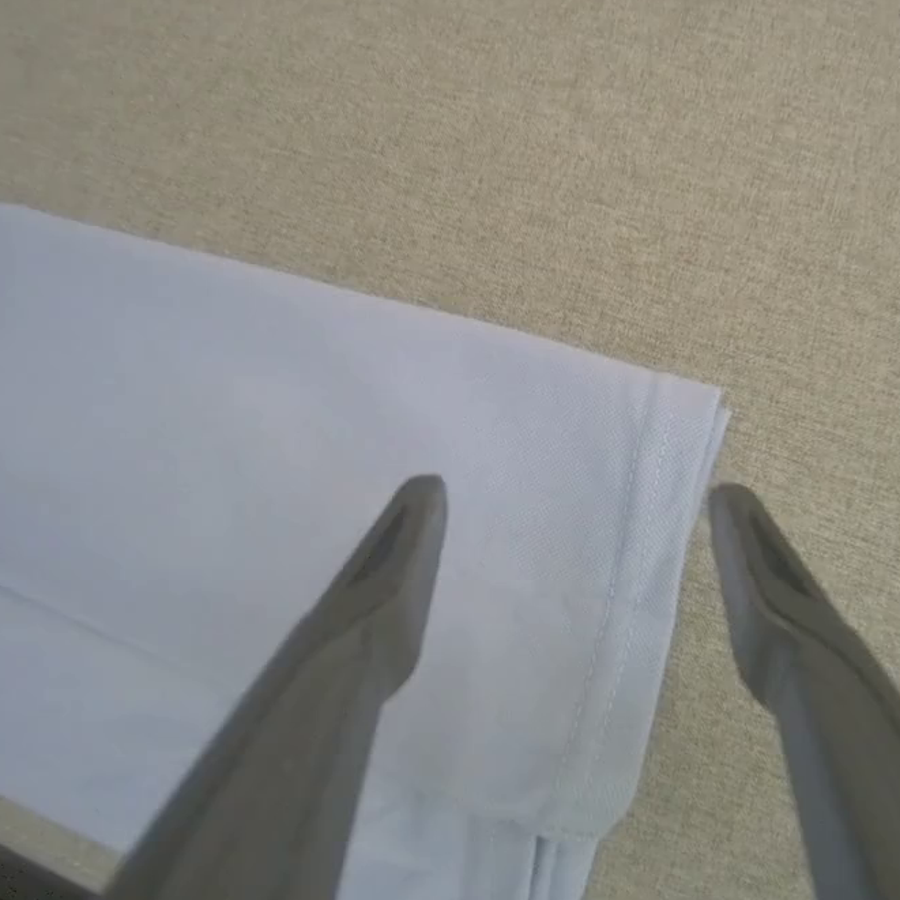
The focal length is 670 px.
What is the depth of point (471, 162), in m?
0.211
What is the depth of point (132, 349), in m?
0.203
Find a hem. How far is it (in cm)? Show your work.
Pixel: (632, 588)
Edge pixels: (576, 839), (701, 386)
Span in the image = √((701 - 576)² + (839 - 386)²) = 470 px
Real span ≈ 12.2 cm
Distance = focal length · real span / span in the image = 670 · 12.2 / 470 = 17.4 cm
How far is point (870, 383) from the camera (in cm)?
18.8
